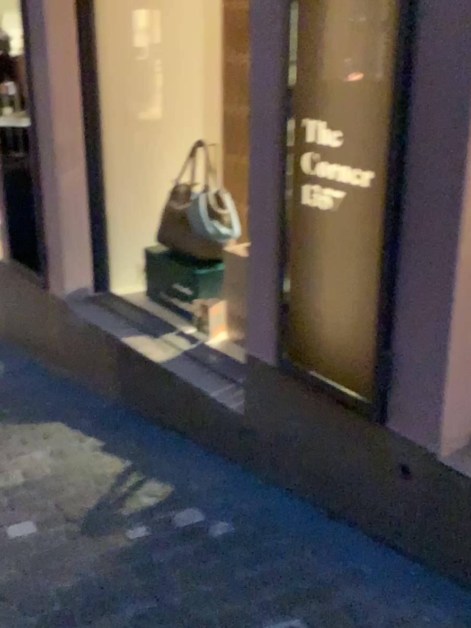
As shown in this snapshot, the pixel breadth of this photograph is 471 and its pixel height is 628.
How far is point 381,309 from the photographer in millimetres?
2278

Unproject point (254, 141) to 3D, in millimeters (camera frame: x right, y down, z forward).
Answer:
(57, -523, 2577)

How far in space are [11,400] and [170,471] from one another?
1.18m

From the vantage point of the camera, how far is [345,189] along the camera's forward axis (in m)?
2.29

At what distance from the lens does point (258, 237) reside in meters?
2.67

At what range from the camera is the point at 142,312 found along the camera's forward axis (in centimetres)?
380

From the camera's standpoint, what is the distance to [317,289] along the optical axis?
2481mm

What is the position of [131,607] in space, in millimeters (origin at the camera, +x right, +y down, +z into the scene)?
(-274, 767, 2245)

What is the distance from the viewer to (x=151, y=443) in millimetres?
3325

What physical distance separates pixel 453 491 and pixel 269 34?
1.35m

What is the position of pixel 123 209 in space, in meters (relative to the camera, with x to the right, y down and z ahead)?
(-0.56, -0.52, 4.20)

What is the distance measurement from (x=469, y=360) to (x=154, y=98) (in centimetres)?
244

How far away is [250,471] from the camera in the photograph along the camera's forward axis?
2988mm

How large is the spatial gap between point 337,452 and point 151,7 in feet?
8.03

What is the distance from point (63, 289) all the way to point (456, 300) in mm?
2337

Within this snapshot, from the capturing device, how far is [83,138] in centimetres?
397

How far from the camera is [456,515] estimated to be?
225 cm

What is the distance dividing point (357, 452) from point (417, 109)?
102cm
